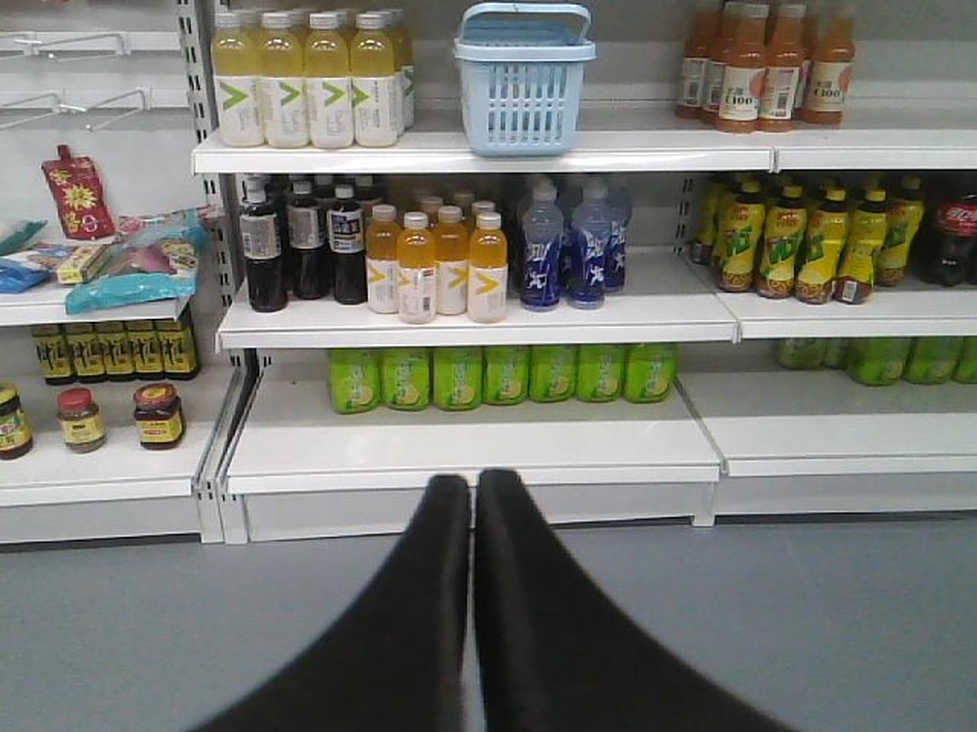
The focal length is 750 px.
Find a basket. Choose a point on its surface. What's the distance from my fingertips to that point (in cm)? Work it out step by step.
Where the fingertips would meet: at (470, 525), depth ≈ 12.0 cm
Basket: at (524, 89), depth ≈ 107.0 cm
Ahead = object depth - fingertip depth = 107.0 - 12.0 = 95.0 cm
Right of the fingertips ≈ 7.8 cm
Down from the fingertips ≈ -38.4 cm
Straight-line distance = √(ahead² + right² + down²) = √(95.0² + 7.8² + (-38.4)²) = 102.8 cm
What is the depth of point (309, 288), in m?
1.36
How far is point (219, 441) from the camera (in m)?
1.41
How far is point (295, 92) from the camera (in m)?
1.10
